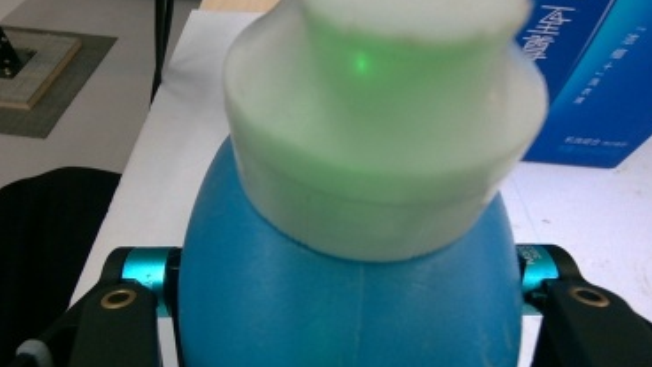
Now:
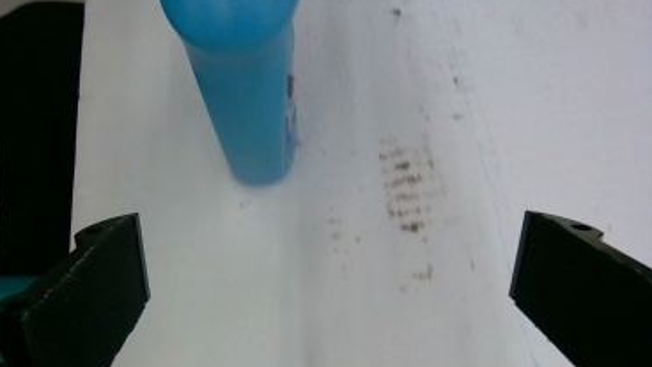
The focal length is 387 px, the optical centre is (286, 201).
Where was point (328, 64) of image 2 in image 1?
hidden
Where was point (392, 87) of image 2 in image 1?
hidden
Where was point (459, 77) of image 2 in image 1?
hidden
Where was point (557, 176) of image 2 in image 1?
out of view
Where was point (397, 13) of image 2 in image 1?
hidden
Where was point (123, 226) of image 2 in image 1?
on the gripper
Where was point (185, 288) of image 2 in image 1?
out of view
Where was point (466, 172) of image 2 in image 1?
out of view
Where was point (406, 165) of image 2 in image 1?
out of view
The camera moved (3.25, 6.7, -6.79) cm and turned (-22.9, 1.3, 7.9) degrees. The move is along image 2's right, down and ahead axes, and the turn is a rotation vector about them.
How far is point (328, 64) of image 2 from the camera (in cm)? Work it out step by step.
In image 1: hidden, so can't triangulate
Depth by eye ≈ 30.4 cm
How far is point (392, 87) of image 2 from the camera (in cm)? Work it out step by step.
In image 1: hidden, so can't triangulate
Depth by eye ≈ 29.9 cm
